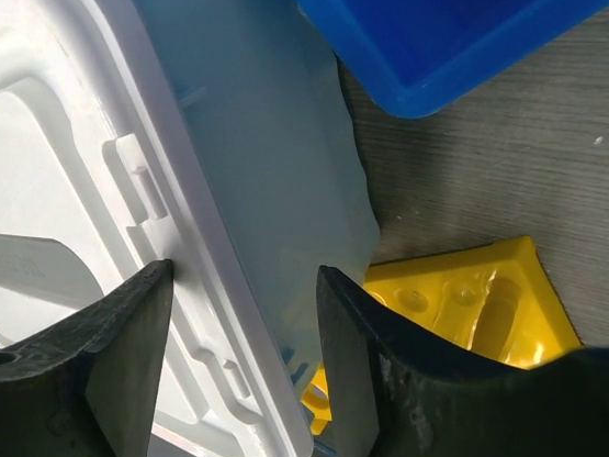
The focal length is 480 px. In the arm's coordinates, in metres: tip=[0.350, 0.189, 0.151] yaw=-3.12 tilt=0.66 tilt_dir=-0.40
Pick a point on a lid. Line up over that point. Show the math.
Lid: pixel (4, 110)
Spot straight below the gripper: (242, 272)
Gap right in the image ≈ -0.085 m
Gap up in the image ≈ 0.039 m
Image right, in the arm's axes = (cos(yaw), sin(yaw)) = (cos(-3.12), sin(-3.12)) = (-1.000, -0.022)
Image up, in the arm's axes = (-sin(yaw), cos(yaw)) = (0.022, -1.000)
Move = gap right × image right + gap up × image up = -0.085 × (-1.000, -0.022) + 0.039 × (0.022, -1.000) = (0.086, -0.037) m
New position = tip + move = (0.350, 0.189) + (0.086, -0.037) = (0.436, 0.152) m
Distance to move = √(0.086² + (-0.037)²) = 0.094 m
Lined up before the move (within 0.02 m)? 0.094 ≥ 0.02, so no
